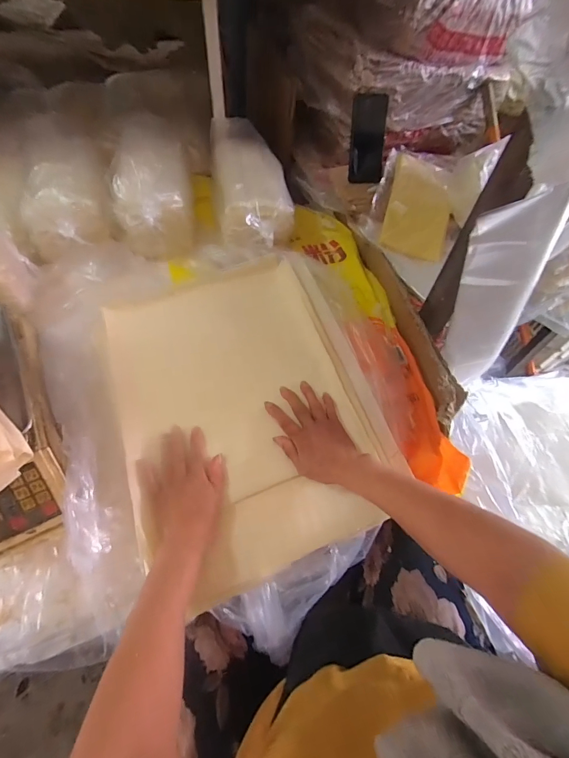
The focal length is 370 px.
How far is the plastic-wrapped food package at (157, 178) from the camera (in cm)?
74.4
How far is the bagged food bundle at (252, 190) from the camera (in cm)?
75.5
